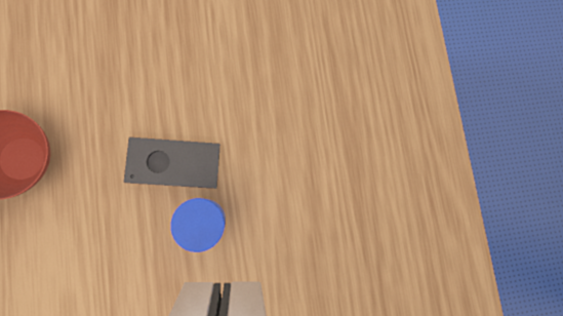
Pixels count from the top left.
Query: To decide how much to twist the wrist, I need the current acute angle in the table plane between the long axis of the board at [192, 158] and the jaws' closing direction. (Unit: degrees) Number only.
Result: 3
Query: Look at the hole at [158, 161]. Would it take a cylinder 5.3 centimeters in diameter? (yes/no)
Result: No
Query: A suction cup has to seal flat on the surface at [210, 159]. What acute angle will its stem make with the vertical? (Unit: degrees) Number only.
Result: 0
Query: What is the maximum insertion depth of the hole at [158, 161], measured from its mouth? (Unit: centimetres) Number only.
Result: 0.8
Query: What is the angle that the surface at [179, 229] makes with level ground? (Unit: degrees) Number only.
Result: 0
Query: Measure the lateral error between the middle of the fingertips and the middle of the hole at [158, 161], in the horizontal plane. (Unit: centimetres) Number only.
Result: 11.4
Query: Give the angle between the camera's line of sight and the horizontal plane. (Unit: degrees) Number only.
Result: 79
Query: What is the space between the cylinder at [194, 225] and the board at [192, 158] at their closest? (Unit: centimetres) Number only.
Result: 1.3
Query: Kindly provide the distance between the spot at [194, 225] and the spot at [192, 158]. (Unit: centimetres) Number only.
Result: 9.7
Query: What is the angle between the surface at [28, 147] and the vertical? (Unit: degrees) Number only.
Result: 90
